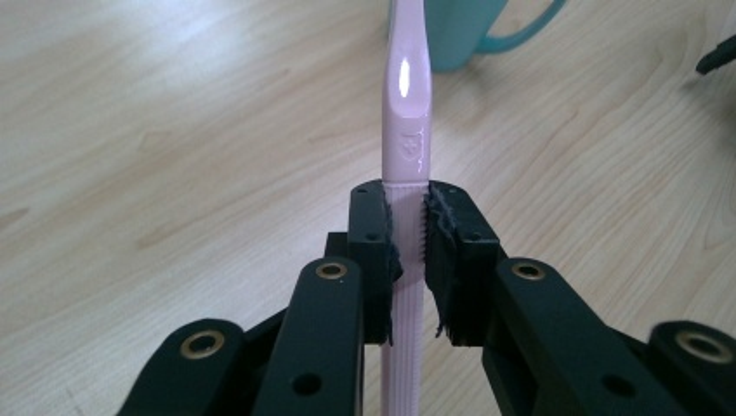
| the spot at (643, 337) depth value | 0.221 meters |
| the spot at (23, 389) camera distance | 0.165 meters |
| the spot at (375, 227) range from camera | 0.082 meters |
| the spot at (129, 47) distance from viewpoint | 0.255 meters |
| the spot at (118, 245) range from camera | 0.198 meters |
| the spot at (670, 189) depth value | 0.275 meters |
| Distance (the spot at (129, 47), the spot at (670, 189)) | 0.398 meters |
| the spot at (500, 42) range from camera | 0.273 meters |
